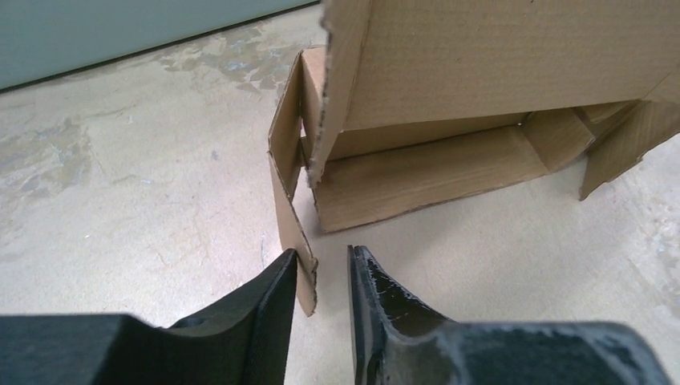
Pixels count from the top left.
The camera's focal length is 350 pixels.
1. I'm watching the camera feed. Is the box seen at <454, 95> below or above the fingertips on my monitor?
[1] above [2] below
1
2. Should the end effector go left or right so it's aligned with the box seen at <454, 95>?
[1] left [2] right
2
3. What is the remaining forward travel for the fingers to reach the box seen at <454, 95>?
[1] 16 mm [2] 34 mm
2
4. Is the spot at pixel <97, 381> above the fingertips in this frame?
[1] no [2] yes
1
